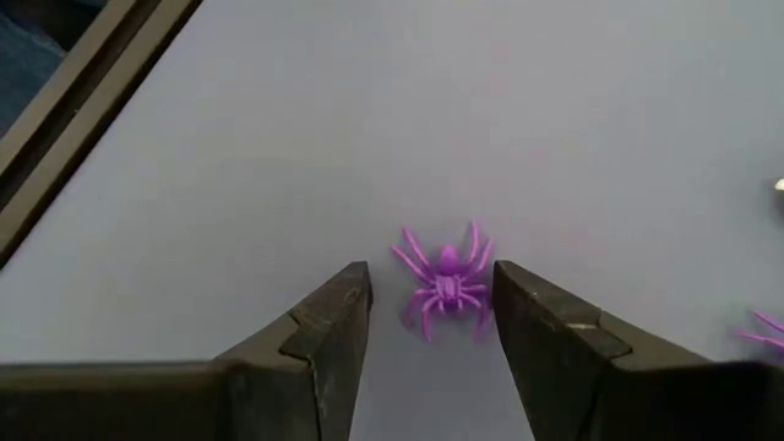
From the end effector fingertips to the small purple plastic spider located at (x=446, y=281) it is 9mm.
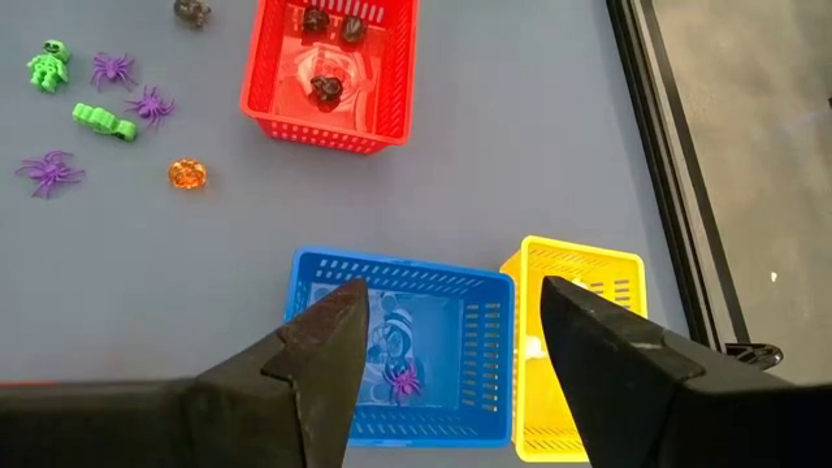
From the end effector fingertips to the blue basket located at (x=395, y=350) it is 221mm.
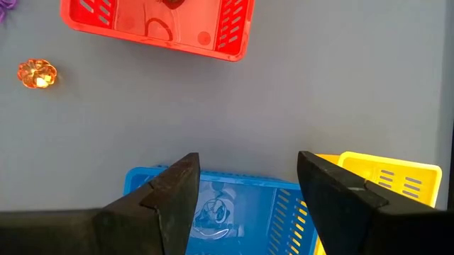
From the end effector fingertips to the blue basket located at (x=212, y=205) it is 129mm.
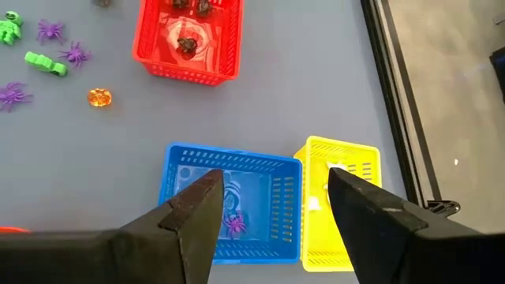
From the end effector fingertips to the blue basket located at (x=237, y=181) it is 221mm.
